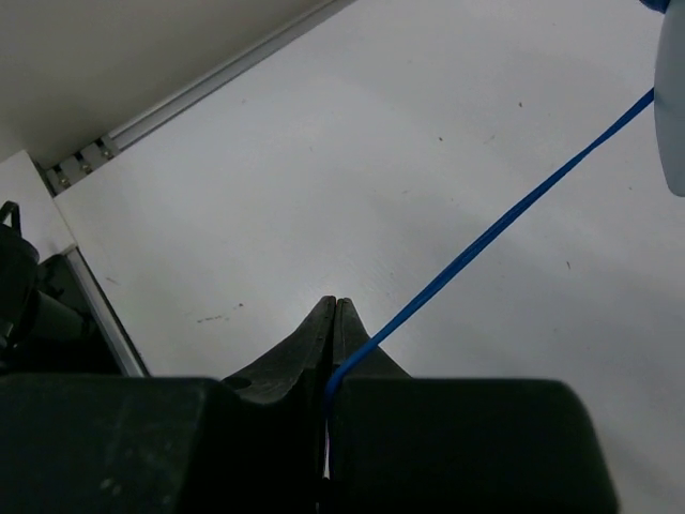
Tell me the distance from the viewpoint to the point at (204, 58).
~58.1 cm.
Let me know the depth of the point at (177, 196).
~44.0 cm.
please estimate depth for the point at (300, 220)
~39.9 cm.
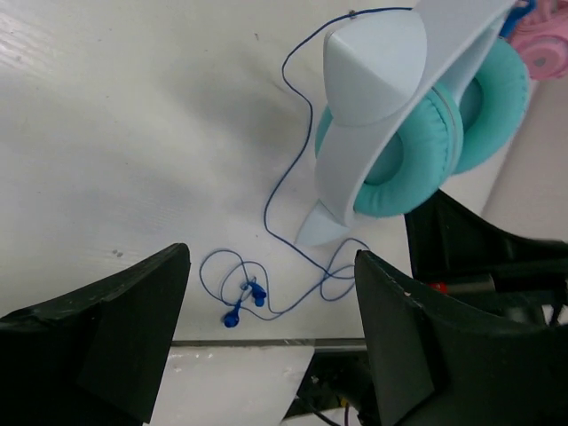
Tell me the distance from the viewpoint to the point at (73, 24).
~22.9 cm.
Let me know the depth of the point at (282, 221).
~40.0 cm.
please estimate depth for the point at (503, 185)
~75.2 cm.
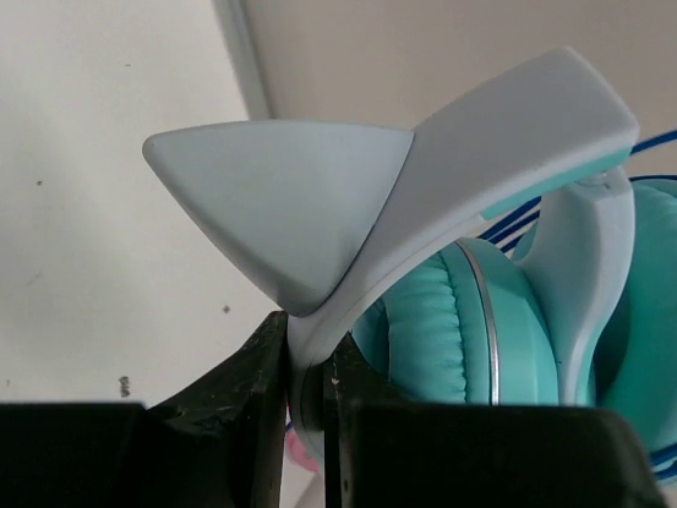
Tell me the distance from the viewpoint to the point at (100, 288).
~49.2 cm.
Let me know the depth of the point at (344, 103).
~58.4 cm.
please estimate depth for the point at (322, 507)
~95.6 cm.
